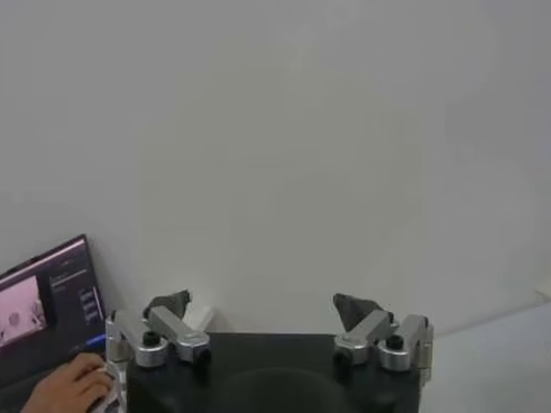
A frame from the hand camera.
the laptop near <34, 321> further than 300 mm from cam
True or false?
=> True
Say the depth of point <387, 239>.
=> 673 mm
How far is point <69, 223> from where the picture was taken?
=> 762 mm
